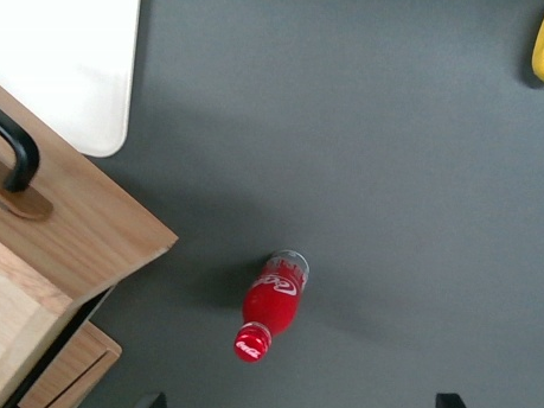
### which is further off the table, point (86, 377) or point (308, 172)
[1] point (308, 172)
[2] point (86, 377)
[2]

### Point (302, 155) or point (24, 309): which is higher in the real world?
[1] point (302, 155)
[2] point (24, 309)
[2]

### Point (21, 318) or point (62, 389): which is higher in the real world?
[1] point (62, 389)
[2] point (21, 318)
[2]

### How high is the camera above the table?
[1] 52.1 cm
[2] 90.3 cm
[1]

